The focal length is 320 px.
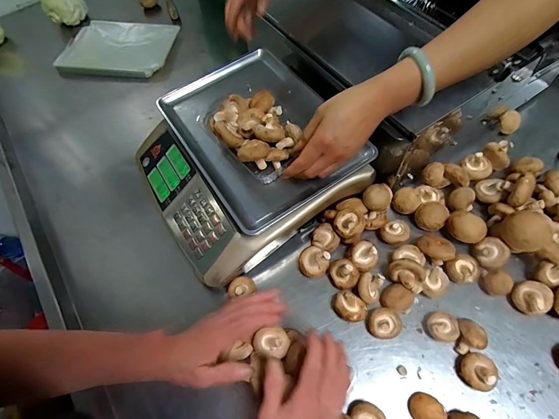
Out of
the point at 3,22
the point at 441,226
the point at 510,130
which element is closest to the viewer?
the point at 441,226

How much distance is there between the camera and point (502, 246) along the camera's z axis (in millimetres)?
497

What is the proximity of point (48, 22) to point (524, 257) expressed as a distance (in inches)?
58.78

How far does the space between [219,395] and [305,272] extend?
216 millimetres

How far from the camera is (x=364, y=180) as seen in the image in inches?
20.93

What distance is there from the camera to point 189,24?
1026 mm

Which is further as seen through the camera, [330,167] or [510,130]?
[510,130]

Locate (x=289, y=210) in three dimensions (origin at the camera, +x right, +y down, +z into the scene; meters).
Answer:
(0.014, 0.001, 0.460)

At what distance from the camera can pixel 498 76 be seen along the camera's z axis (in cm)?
48.7

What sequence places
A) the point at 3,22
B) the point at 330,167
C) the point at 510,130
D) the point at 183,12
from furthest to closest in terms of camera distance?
the point at 3,22
the point at 183,12
the point at 510,130
the point at 330,167

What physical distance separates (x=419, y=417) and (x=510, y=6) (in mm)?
502

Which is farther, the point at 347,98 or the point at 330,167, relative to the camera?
the point at 330,167

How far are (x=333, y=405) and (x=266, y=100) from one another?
43.1 cm

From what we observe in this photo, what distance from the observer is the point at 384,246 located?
560mm

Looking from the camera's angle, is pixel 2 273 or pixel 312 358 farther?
pixel 2 273

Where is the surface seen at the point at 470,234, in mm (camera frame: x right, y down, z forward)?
(307, 40, 509)

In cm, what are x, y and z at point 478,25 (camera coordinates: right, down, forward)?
(23.1, -21.4, 36.7)

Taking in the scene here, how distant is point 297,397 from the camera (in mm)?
345

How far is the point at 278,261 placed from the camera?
553mm

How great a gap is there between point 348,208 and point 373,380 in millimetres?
254

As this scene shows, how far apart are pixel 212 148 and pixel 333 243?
261 millimetres

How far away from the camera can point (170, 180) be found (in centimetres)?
60.2

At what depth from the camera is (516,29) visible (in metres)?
0.362
